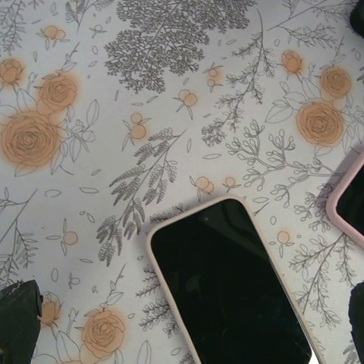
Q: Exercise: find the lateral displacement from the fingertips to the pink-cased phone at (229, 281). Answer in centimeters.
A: Approximately 2.4 cm to the right.
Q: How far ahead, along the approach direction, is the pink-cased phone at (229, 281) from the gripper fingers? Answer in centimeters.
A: The pink-cased phone at (229, 281) is 9.6 cm ahead.
